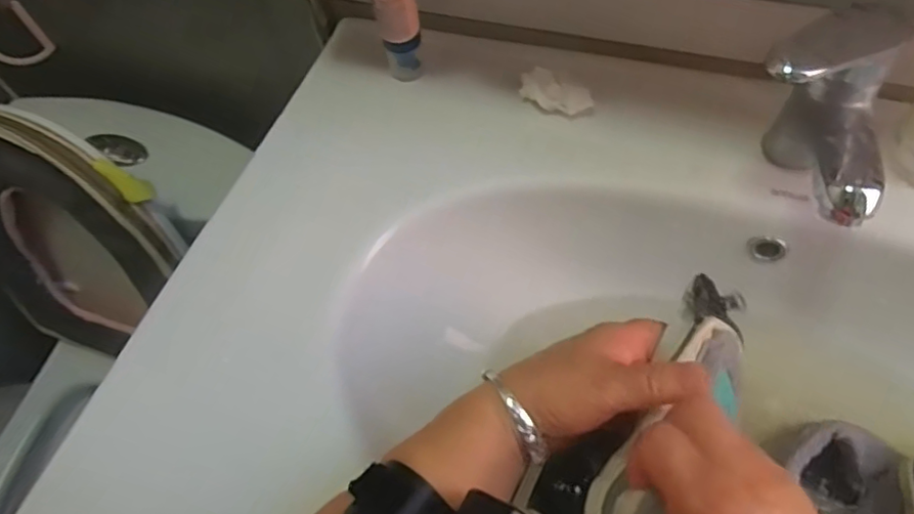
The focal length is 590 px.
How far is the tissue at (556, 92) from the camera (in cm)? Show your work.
Endpoints: (520, 76), (591, 110)
Real span ≈ 6.6 cm
Span in the image = sqrt((591 - 520)^2 + (110 - 76)^2) = 79 px
Distance from the camera = focal length * real span / span in the image = 590 * 6.6 / 79 = 49.3 cm
